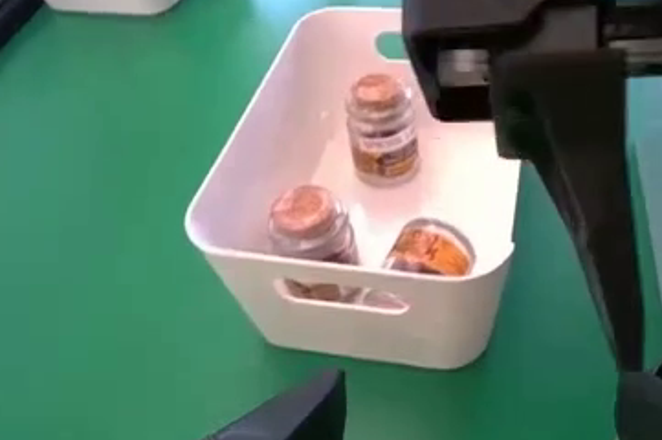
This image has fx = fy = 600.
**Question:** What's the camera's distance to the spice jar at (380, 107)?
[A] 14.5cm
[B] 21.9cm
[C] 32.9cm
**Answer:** [C]

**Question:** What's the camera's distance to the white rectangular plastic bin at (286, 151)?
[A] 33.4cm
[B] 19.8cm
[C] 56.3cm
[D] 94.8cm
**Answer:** [A]

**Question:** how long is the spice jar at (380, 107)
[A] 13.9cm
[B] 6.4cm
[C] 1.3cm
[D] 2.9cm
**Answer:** [B]

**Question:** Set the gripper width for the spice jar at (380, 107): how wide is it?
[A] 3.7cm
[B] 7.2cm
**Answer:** [A]

